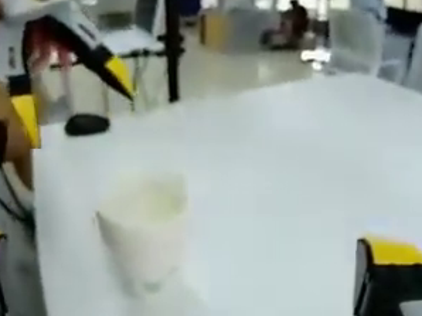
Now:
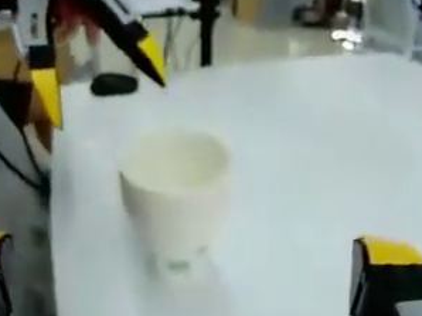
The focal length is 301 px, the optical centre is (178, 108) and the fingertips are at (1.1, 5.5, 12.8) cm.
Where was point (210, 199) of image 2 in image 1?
[173, 228]
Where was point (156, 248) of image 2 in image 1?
[132, 273]
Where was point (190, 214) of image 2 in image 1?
[161, 241]
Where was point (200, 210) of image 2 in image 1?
[170, 238]
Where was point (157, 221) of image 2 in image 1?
[132, 250]
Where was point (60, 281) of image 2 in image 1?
[50, 304]
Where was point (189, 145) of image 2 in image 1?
[157, 185]
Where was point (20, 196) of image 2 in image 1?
[8, 227]
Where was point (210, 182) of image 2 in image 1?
[172, 214]
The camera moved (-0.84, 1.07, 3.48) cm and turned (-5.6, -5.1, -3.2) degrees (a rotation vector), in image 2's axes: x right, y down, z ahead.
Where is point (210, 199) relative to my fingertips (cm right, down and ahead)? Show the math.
Same point in image 1: (173, 228)
Lens distortion: too large to triangulate
Depth ≈ 16.8 cm
Right of the camera ≈ 1.9 cm
Down from the camera ≈ 5.3 cm
From the fingertips = (right, down, depth) − fingertips = (1.9, 5.3, 16.8) − (1.1, 5.5, 12.8) = (0.8, -0.2, 4.0) cm
Between the fingers? no
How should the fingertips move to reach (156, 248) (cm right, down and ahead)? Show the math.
Same point in image 1: (132, 273)
Lens distortion: too large to triangulate
Depth ≈ 19.4 cm
Right of the camera ≈ -1.5 cm
Down from the camera ≈ 9.8 cm
From the fingertips = (right, down, depth) − fingertips = (-1.5, 9.8, 19.4) − (1.1, 5.5, 12.8) = (-2.6, 4.3, 6.6) cm
Between the fingers? no
